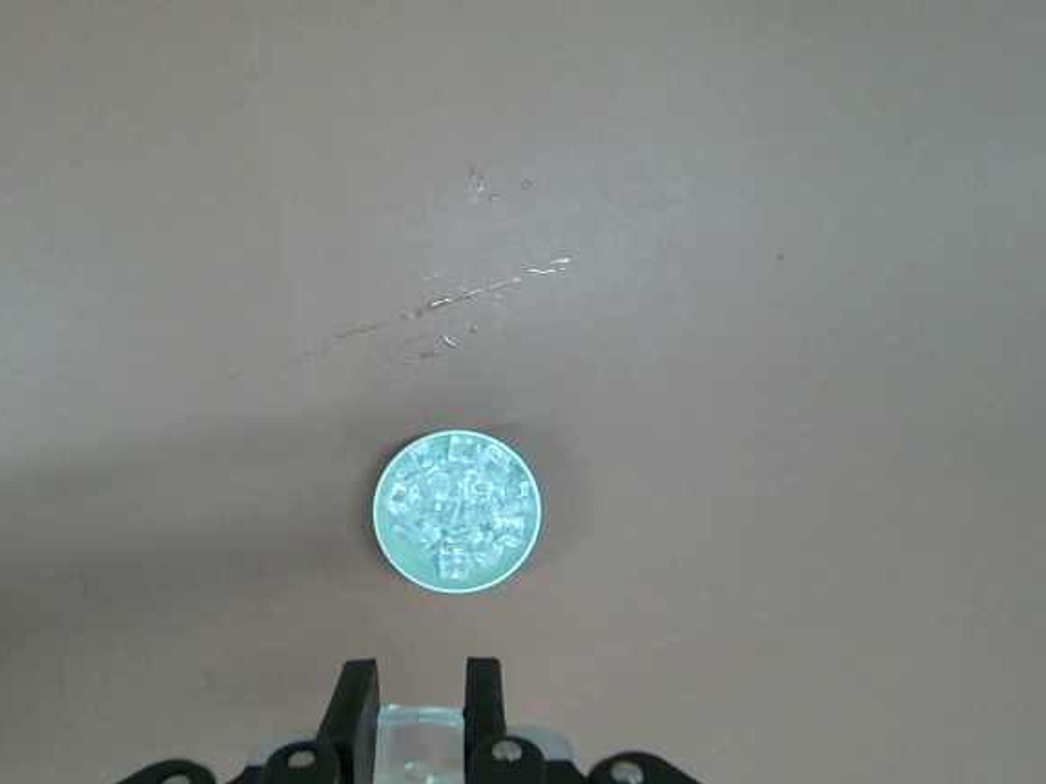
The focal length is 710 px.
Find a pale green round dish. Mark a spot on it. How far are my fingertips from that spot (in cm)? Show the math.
Where the fingertips would meet: pixel (420, 697), depth ≈ 16.4 cm
Pale green round dish: pixel (492, 520), depth ≈ 58.4 cm
Ahead = object depth - fingertip depth = 58.4 - 16.4 = 42.0 cm
Right of the fingertips ≈ 3.2 cm
Down from the fingertips ≈ 0.6 cm
Total distance = sqrt(ahead^2 + right^2 + down^2) = sqrt(42.0^2 + 3.2^2 + 0.6^2) = 42.1 cm
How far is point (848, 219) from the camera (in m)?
0.587
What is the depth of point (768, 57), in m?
0.565
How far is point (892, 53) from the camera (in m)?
0.566
